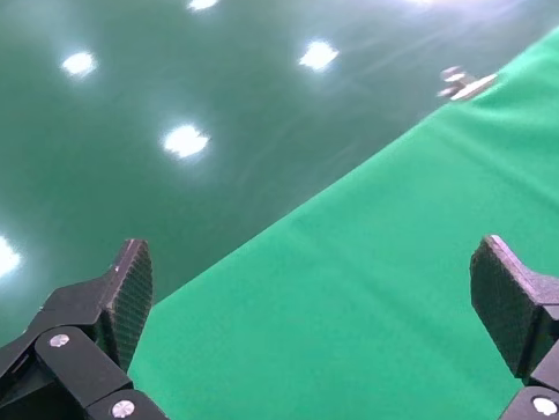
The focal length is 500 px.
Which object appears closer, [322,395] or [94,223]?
[322,395]

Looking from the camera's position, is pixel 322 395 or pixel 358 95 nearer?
pixel 322 395

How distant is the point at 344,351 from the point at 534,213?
0.983 ft

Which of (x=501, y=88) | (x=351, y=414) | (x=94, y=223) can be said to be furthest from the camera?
(x=501, y=88)

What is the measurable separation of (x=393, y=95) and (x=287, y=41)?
19.8cm

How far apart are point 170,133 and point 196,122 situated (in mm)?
41

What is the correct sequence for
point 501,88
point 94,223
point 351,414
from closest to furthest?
1. point 351,414
2. point 94,223
3. point 501,88

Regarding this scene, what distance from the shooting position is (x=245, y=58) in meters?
0.779

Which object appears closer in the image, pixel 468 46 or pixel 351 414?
pixel 351 414

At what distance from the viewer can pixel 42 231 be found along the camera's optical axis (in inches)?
23.03

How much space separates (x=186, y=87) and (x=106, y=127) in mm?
131

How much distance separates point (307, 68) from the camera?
767 mm

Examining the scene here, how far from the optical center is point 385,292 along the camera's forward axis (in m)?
0.543

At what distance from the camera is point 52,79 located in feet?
2.450

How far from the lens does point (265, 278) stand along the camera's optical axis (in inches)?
21.73

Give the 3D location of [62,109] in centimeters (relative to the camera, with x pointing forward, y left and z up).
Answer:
(70.7, 30.4, 14.1)

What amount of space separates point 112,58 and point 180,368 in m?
0.507

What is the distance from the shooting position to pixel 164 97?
0.725 meters

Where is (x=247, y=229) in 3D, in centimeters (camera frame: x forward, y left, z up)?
(59.0, 3.7, -2.3)

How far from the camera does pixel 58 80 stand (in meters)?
0.745

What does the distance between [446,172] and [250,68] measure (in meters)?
0.328

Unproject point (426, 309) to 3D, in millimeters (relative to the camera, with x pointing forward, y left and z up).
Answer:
(531, -156, -106)

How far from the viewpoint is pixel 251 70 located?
2.509 feet
